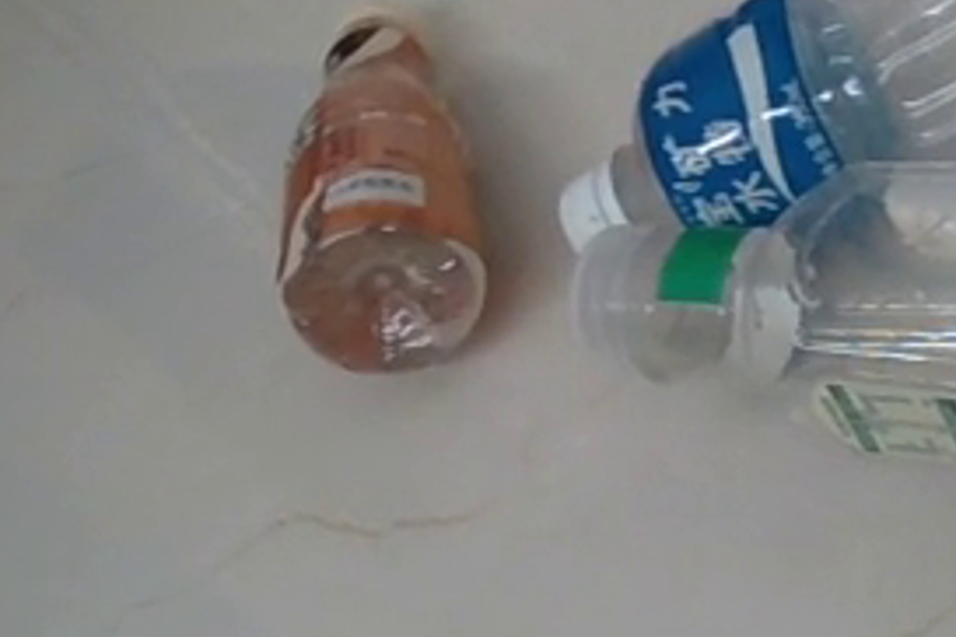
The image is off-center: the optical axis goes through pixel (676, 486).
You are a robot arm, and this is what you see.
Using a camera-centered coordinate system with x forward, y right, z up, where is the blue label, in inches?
(13.5, 0.6, 3.3)
